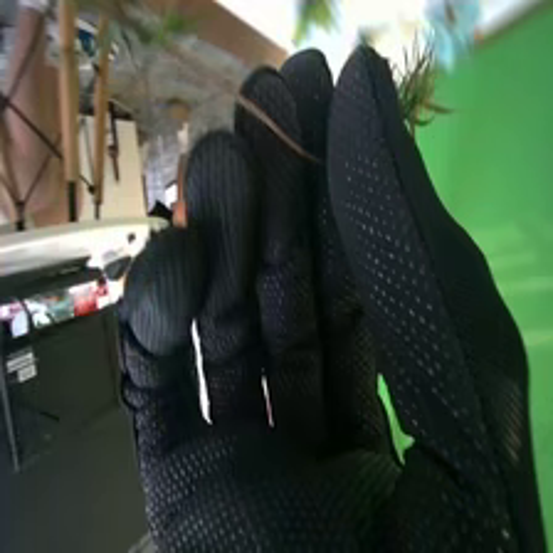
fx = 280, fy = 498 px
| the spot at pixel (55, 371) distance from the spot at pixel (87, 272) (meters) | 0.184 |
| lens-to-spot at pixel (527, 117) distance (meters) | 0.946 |
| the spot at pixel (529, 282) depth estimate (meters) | 0.997 |
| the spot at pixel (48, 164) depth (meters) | 0.821 |
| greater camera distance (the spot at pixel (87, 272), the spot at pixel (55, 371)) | spot at pixel (87, 272) |
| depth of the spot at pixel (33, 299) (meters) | 0.629 |
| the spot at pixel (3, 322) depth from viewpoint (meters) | 0.578 |
